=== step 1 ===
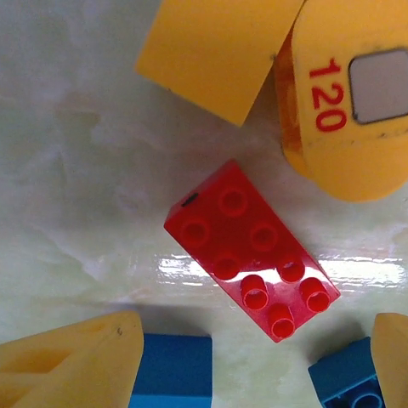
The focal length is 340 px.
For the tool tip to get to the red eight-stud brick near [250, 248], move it 0.1 in to the left, 0.1 in up and 1.0 in forward.
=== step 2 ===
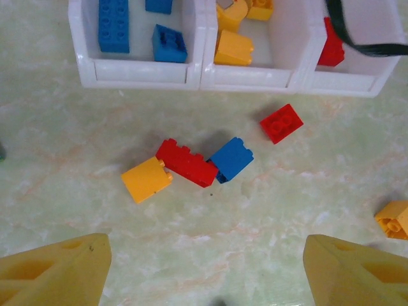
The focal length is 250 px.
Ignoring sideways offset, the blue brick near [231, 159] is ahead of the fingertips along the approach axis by 6.3 in.
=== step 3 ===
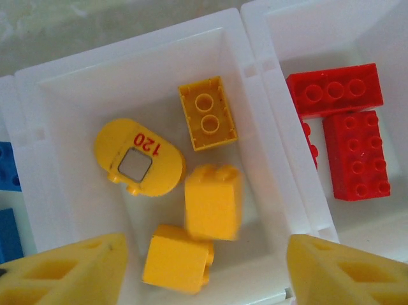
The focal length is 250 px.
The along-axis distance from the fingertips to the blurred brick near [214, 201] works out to 2.4 in.
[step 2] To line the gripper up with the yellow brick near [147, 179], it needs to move 2.3 in to the left.
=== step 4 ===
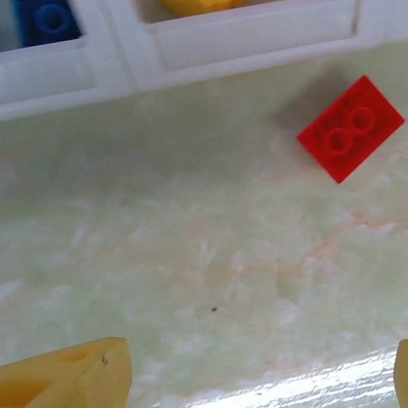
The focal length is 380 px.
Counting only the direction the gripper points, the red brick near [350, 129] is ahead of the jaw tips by 4.8 in.
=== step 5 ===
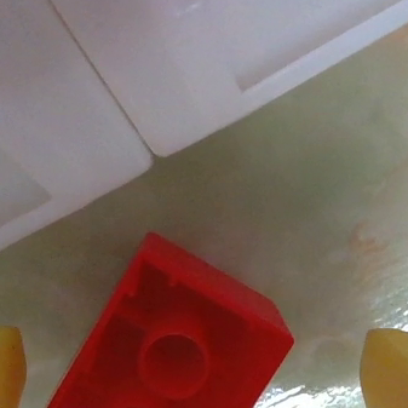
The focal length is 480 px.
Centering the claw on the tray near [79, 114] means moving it 0.6 in to the left and 1.9 in up.
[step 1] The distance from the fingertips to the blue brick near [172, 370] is 2.1 in.
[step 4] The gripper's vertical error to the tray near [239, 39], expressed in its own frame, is 2.3 in up.
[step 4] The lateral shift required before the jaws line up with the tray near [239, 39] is 0.5 in to the left.
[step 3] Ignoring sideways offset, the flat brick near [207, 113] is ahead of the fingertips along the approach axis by 4.1 in.
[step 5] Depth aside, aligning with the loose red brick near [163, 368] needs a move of 0.2 in to the left and 0.0 in down.
